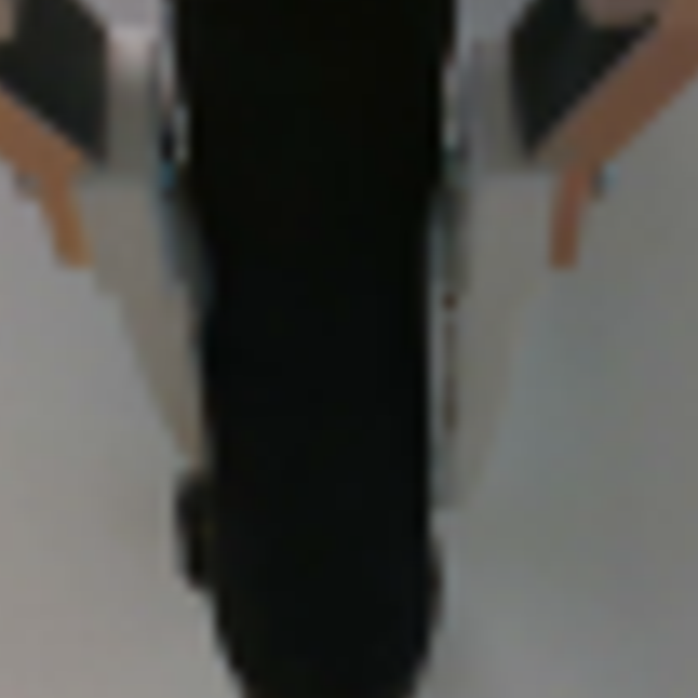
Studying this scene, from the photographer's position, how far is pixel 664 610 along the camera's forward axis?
0.29 meters

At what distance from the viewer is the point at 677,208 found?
259 mm

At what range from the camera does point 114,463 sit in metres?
0.27

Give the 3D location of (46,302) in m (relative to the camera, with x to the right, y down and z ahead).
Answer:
(-0.053, -0.008, 0.252)

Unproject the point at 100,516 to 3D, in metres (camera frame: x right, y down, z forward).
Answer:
(-0.047, 0.032, 0.270)

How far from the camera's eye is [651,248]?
0.26 metres

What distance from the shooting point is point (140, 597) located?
27.8 cm

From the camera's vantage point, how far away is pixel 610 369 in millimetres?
269

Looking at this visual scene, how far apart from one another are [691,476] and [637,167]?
0.214ft

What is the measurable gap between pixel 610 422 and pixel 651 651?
0.06 meters

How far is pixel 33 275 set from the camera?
25.1 cm

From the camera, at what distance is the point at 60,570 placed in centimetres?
27.5

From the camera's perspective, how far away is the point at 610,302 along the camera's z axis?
0.26m

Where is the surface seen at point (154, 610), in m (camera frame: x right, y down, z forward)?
(-0.039, 0.052, 0.280)

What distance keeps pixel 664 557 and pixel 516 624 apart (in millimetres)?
34
